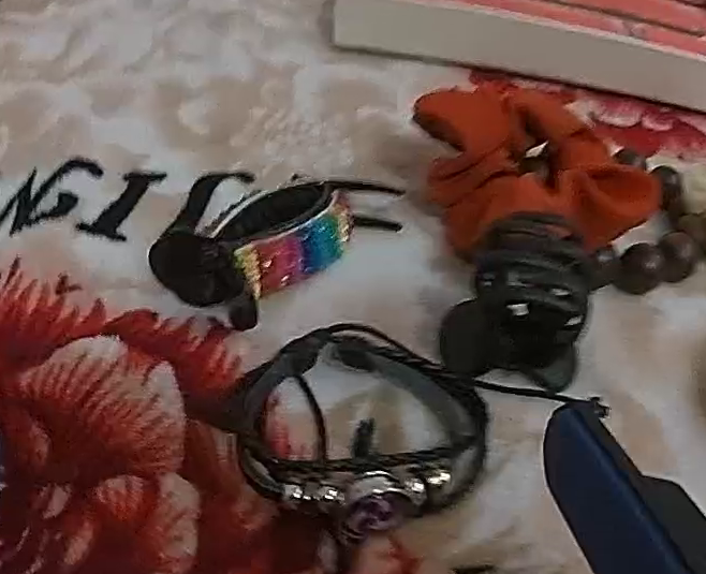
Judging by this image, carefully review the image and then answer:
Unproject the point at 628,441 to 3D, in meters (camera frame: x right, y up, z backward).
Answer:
(0.086, -0.049, -0.190)

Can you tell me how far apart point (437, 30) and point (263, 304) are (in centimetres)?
20.9

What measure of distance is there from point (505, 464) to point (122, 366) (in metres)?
0.12

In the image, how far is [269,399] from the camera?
19.1 centimetres

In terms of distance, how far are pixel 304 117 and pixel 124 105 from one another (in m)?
0.09

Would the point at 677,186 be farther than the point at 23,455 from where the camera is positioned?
Yes

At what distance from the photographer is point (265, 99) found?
320 mm

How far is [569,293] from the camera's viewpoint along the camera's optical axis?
0.18m

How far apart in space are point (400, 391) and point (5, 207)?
17.9 cm

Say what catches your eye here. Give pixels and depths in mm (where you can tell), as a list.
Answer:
- orange scrunchie (527, 166): 251 mm
- white tray (581, 59): 345 mm
- rainbow cuff (285, 247): 216 mm
- black cord bracelet (361, 440)

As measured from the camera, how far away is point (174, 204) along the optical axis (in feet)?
0.85

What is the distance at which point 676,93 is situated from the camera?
349 mm

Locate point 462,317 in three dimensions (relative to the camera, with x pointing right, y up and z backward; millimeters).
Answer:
(37, -10, -222)

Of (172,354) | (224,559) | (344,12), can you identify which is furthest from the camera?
(344,12)

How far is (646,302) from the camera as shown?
0.24 m

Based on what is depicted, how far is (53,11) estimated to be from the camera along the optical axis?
1.282 feet

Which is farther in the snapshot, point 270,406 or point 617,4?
point 617,4

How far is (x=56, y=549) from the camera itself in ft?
0.47
